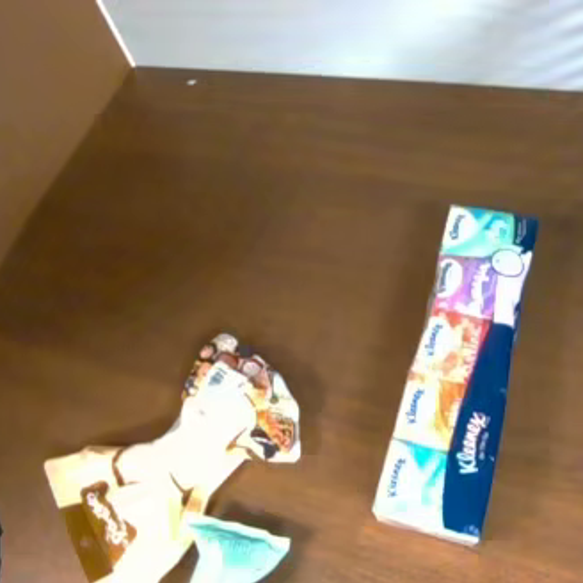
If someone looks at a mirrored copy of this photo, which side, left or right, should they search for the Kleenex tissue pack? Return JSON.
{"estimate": "left"}
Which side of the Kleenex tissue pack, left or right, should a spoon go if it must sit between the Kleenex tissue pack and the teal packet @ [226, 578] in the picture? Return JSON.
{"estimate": "left"}
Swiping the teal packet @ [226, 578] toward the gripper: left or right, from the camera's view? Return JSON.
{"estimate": "right"}
